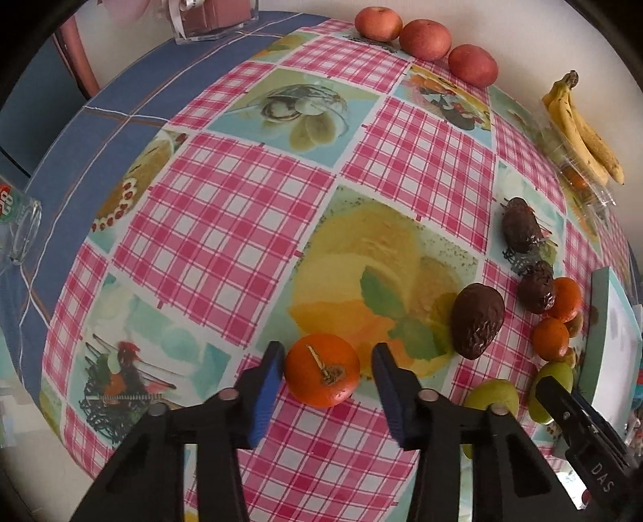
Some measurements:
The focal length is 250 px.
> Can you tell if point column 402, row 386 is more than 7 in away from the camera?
nope
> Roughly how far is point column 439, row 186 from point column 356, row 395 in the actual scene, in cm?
~15.6 cm
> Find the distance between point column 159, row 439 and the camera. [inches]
~1.9 in
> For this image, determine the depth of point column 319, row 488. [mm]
~107 mm
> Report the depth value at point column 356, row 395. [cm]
~12.4 cm
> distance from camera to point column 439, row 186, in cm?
~16.2 cm
